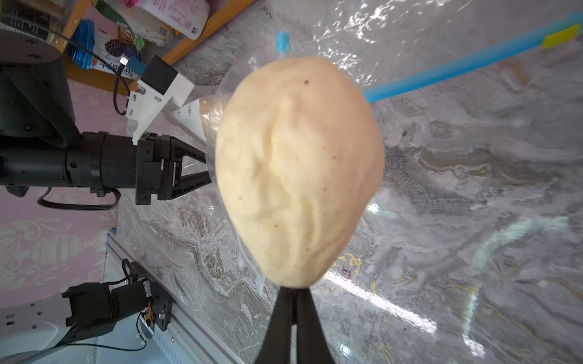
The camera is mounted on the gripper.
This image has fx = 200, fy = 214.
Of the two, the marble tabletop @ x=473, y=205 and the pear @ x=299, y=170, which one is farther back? The marble tabletop
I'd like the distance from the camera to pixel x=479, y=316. 172 mm
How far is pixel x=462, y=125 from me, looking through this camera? 182 mm
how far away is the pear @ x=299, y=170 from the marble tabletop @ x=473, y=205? 194 mm
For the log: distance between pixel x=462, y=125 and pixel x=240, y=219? 211 mm
